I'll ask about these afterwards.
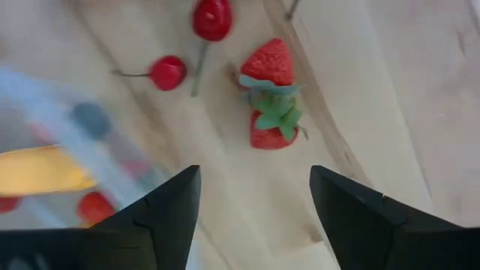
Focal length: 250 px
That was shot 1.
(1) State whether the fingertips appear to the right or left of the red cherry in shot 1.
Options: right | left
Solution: right
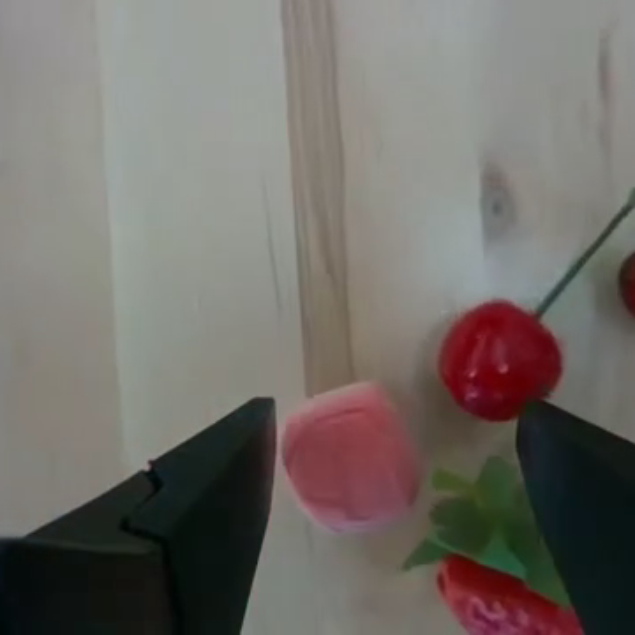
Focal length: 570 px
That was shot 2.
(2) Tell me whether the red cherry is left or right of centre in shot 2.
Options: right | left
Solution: right
